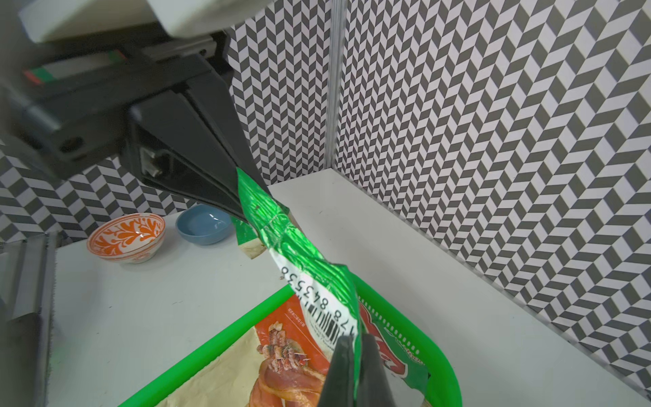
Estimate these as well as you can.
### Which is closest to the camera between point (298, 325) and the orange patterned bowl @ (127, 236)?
Point (298, 325).

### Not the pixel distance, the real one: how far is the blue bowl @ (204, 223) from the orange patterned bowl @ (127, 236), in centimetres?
Approx. 15.0 cm.

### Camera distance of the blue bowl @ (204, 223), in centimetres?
Approx. 57.6 cm.

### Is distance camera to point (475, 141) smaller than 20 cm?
No.

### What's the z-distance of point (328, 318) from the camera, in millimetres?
Approx. 94 mm.

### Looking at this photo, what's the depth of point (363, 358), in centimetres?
Approx. 7.5 cm.

